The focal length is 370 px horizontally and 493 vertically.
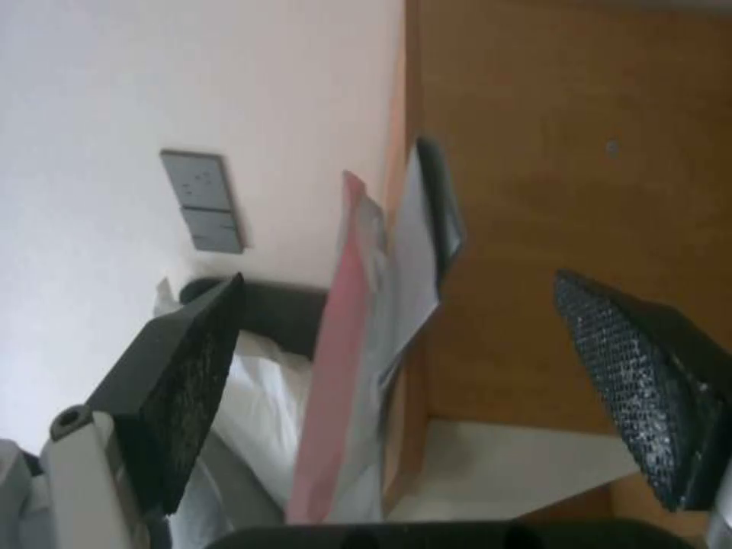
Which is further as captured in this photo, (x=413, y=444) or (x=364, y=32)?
(x=364, y=32)

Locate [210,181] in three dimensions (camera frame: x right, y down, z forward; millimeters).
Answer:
(-243, -106, 573)

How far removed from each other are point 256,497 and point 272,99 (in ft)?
1.807

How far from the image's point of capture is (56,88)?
0.487m

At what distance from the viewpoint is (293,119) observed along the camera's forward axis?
19.40 inches

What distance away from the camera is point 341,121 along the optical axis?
49.1 cm

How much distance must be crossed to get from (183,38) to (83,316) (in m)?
0.707

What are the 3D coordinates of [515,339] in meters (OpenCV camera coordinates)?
(0.085, 0.028, 0.209)

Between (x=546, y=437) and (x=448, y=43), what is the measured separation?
24.8cm

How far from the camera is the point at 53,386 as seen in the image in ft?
3.860

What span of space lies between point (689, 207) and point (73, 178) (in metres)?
0.780

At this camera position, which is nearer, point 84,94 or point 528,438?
point 528,438

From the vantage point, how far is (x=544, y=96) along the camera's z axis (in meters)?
0.298

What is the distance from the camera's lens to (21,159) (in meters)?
0.573

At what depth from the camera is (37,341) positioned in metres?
0.990

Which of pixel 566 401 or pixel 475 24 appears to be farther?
pixel 475 24

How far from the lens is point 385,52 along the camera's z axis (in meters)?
0.426
